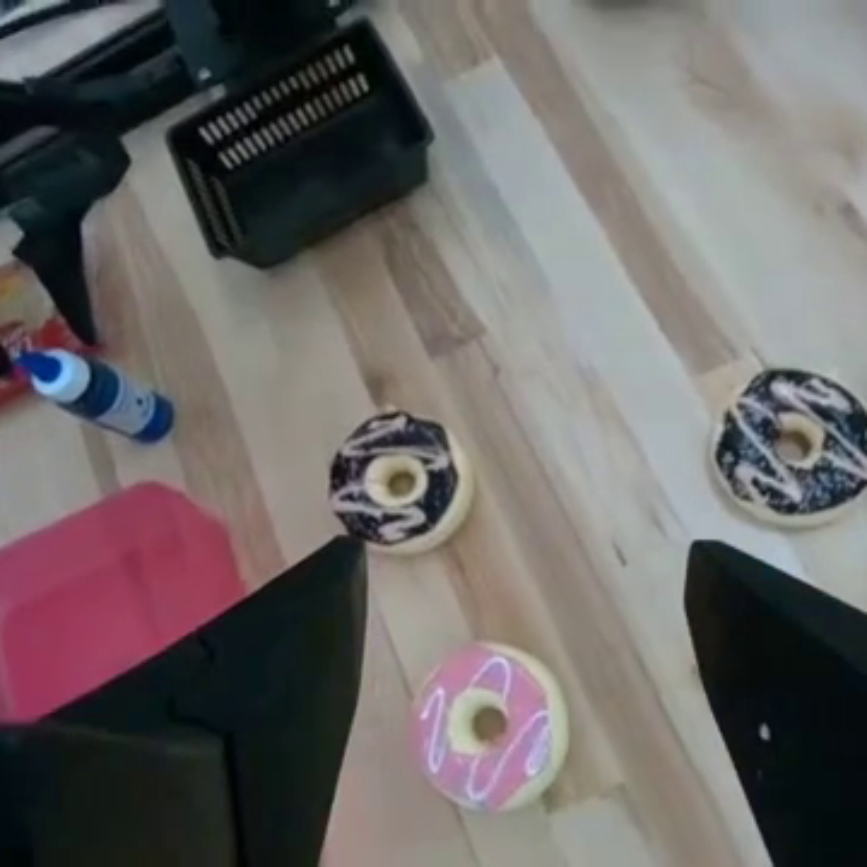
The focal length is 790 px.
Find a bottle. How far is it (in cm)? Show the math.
Position in the image: (99, 396)
Opposite edges: (19, 354), (170, 429)
Size in pixels = √((170 - 19)² + (429 - 354)²) = 169 px
Actual size ≈ 10.4 cm
Distance = focal length · actual size / size in pixels = 790 · 10.4 / 169 = 48.6 cm
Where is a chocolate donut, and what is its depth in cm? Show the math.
Position in the image: (795, 441)
Opposite edges: (739, 391), (850, 502)
Size in pixels = √((850 - 739)² + (502 - 391)²) = 157 px
Actual size ≈ 7.7 cm
Distance = focal length · actual size / size in pixels = 790 · 7.7 / 157 = 38.7 cm
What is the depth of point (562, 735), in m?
0.396
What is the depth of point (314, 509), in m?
0.482
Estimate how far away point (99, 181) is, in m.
0.371
